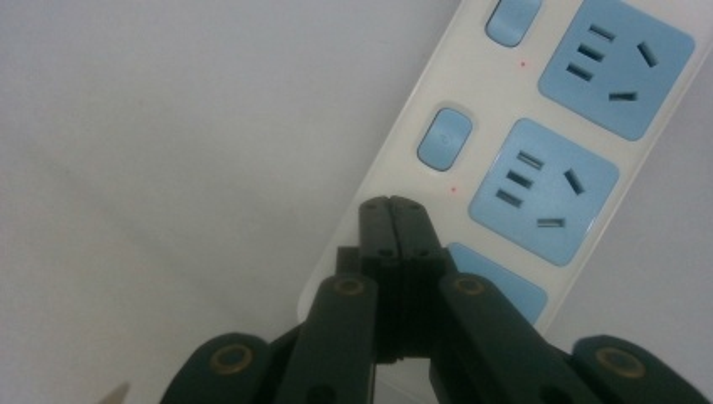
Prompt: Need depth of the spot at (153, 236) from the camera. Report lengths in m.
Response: approx. 0.15m

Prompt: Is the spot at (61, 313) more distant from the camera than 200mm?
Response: no

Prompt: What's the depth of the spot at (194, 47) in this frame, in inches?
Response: approx. 6in

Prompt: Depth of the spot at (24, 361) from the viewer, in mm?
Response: approx. 149mm

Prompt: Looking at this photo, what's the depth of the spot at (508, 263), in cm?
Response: approx. 11cm

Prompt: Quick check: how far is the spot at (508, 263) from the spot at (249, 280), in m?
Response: approx. 0.09m

